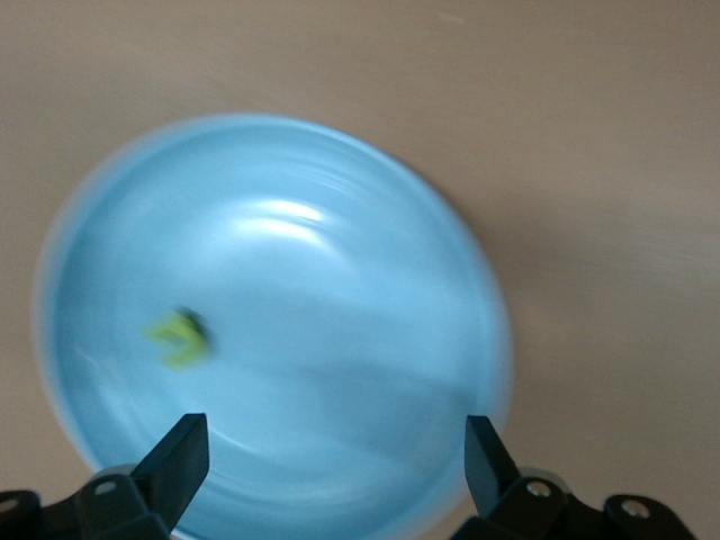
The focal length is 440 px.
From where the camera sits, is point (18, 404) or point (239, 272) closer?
point (239, 272)

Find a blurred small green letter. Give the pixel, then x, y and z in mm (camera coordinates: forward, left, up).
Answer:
(179, 336), at (202, 86, -29)

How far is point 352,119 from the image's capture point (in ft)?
0.615

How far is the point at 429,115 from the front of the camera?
0.604 ft

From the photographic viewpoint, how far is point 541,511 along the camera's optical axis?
9.6 cm

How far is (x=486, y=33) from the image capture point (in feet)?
0.579

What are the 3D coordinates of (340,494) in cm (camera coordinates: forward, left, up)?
(20.9, 1.1, -10.6)

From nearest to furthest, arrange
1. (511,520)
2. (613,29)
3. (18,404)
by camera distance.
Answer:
1. (511,520)
2. (613,29)
3. (18,404)

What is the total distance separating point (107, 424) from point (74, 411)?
0.016 meters

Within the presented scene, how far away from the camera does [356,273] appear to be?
0.636ft

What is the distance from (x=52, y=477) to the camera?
237 mm

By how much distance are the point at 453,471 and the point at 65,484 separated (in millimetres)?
210

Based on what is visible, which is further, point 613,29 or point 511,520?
point 613,29

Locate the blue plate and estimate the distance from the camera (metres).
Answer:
(338, 471), 0.210 metres

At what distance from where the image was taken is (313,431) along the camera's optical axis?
21.0cm

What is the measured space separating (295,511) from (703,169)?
23.8cm

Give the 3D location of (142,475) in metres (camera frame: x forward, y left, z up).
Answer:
(0.114, 0.059, -0.053)

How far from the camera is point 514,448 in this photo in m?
0.209

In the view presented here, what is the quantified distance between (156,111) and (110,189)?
42 mm
